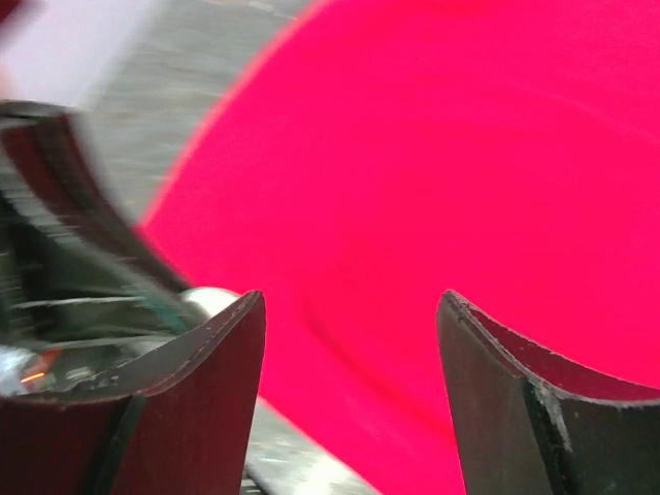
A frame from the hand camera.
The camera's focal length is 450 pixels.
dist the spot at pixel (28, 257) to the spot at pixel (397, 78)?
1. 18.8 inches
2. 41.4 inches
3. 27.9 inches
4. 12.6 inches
4.

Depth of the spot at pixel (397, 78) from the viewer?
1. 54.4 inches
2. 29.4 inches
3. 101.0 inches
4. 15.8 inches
4.

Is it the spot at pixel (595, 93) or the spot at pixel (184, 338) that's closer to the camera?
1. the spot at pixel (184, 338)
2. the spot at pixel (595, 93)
1.

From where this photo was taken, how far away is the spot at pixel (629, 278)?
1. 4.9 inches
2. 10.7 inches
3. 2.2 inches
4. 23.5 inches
2.

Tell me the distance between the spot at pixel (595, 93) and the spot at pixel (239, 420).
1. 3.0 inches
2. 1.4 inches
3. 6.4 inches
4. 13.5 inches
4.

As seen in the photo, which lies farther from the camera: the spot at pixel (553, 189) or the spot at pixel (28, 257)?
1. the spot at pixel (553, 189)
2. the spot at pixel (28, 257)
1.

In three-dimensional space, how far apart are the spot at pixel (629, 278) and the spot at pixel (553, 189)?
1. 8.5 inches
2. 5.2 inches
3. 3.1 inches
3.

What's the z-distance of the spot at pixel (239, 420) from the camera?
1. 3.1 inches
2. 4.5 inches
2.

